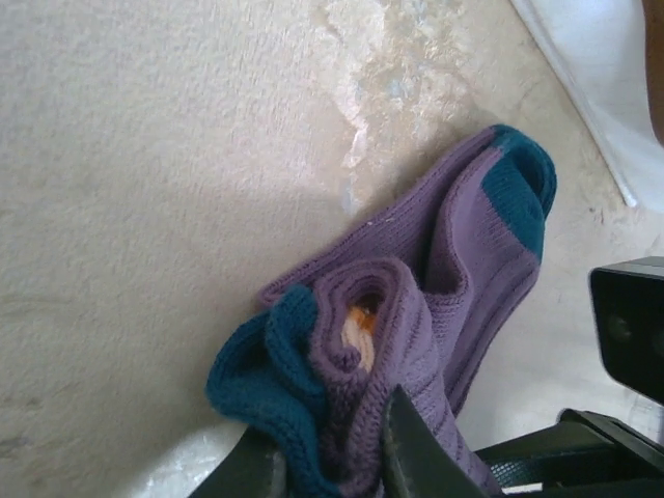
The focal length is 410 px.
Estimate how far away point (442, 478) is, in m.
0.056
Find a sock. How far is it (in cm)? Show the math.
Location: (261, 384)
Edges: (211, 403), (324, 390)
Apparent size = √((324 - 211)² + (403 - 390)²) = 114 px
True size ≈ 2.2 cm
Distance = focal length · true size / apparent size = 410 · 2.2 / 114 = 7.9 cm
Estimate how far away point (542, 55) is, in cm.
19.6
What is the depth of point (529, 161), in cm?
14.7
